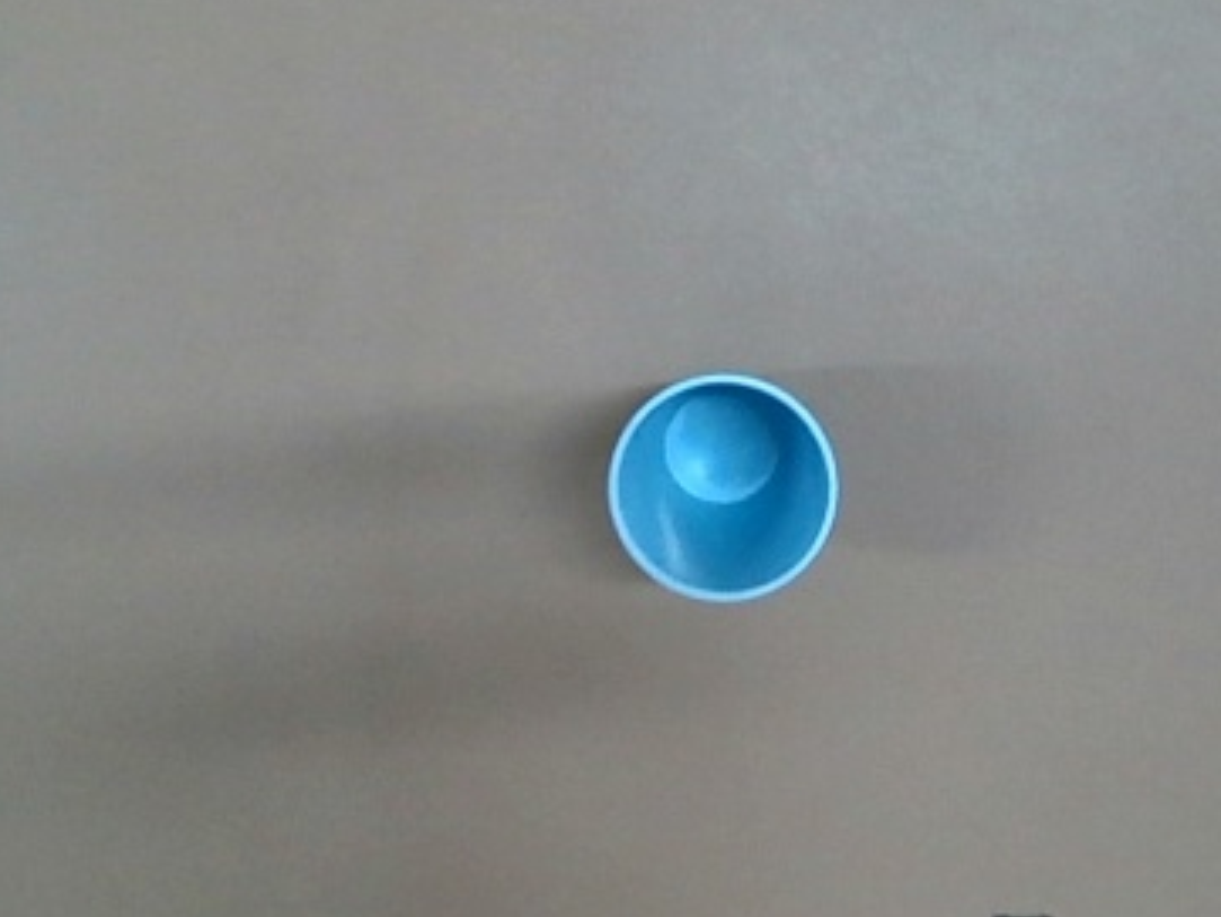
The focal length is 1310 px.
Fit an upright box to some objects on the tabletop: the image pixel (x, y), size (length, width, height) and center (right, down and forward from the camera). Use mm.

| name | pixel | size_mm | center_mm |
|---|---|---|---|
| blue cup | [722, 488] | [84, 72, 79] | [43, 9, 513] |

